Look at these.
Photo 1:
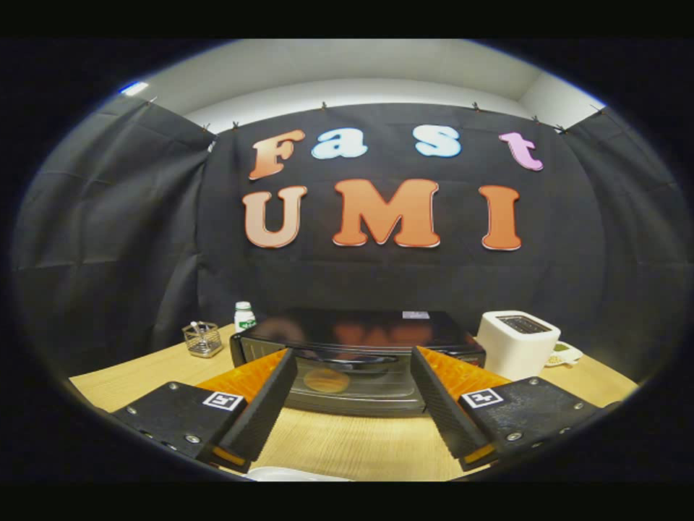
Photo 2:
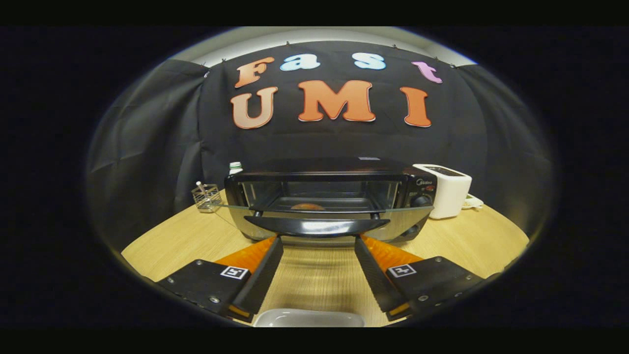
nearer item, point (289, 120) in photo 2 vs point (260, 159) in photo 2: point (289, 120) in photo 2
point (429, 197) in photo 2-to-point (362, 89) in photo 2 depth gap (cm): 43.9
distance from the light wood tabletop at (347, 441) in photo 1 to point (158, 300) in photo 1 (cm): 119.7
